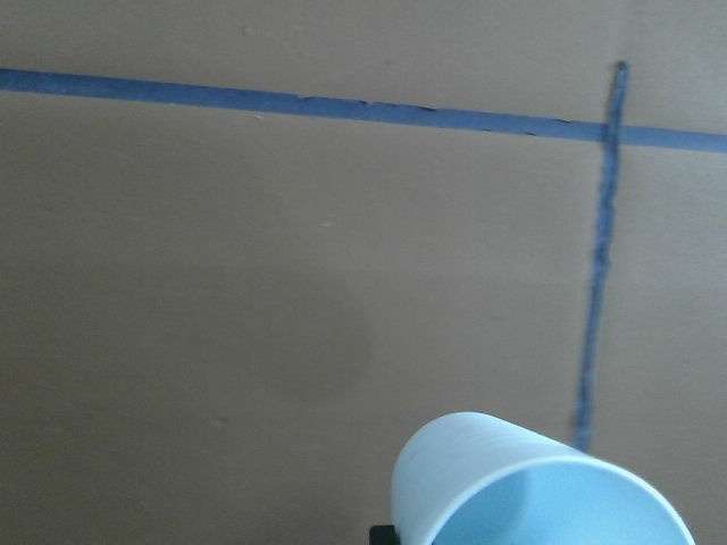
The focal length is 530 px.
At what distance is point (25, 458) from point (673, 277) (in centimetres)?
35.3

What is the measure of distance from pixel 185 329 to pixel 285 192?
3.33 inches

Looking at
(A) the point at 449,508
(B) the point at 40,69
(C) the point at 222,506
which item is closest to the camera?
(A) the point at 449,508

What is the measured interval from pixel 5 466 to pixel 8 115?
16.8 cm

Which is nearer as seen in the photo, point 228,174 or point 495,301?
point 228,174

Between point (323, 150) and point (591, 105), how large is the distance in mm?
147

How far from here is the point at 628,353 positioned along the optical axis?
29.7 cm

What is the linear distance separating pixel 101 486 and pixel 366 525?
137 millimetres

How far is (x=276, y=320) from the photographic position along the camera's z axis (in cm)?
26.9

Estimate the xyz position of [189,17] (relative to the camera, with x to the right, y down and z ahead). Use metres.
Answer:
(-0.084, -0.124, 0.253)

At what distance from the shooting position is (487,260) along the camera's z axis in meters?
0.28

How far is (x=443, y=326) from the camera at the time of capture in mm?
281

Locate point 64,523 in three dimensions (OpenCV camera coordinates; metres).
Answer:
(-0.149, 0.124, 0.262)

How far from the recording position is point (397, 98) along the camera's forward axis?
0.27 m

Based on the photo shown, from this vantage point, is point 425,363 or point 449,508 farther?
point 425,363

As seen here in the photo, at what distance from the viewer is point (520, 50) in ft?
0.91

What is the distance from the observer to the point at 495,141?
0.912 feet

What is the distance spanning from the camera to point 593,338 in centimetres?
29.4

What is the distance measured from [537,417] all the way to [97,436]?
0.755 ft

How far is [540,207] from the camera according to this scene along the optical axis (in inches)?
11.18

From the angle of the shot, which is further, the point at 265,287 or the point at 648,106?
the point at 648,106

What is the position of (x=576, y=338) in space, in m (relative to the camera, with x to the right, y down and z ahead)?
(0.117, 0.035, 0.292)

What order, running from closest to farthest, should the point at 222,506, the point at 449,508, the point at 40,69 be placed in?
1. the point at 449,508
2. the point at 40,69
3. the point at 222,506
